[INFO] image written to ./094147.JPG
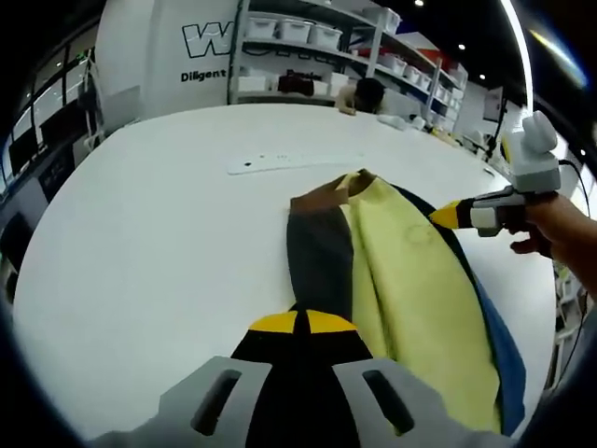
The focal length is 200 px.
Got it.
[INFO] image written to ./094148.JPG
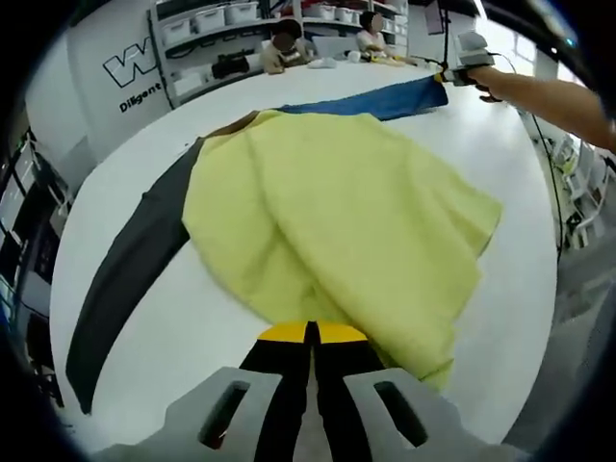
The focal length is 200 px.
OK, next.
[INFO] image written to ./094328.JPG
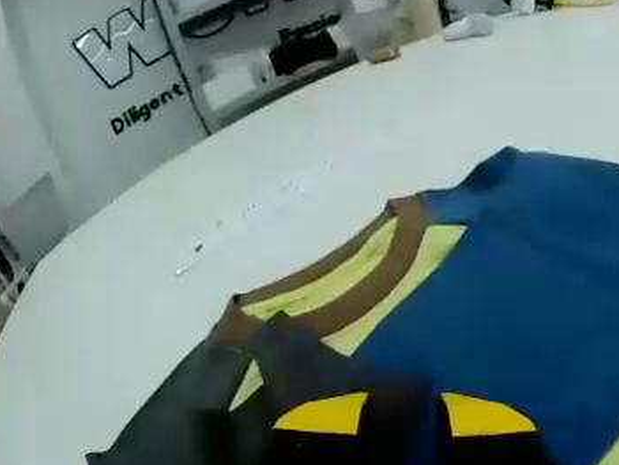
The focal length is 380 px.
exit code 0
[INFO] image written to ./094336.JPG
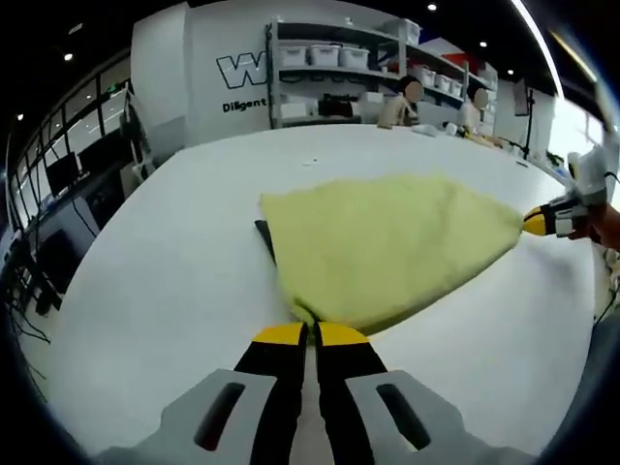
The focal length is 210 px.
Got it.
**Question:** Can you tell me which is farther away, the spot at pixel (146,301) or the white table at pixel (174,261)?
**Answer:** the white table at pixel (174,261)

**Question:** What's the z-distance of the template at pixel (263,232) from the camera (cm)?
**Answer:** 21.3 centimeters

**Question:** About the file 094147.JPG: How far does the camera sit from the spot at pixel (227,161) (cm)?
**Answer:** 28.0 centimeters

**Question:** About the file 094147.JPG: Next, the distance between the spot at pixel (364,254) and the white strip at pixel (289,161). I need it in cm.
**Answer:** 20.0 centimeters

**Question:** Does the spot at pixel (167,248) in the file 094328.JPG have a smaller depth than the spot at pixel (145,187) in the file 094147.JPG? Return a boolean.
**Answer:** false

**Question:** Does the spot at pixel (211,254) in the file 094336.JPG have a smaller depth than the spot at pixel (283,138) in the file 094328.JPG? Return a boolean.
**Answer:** true

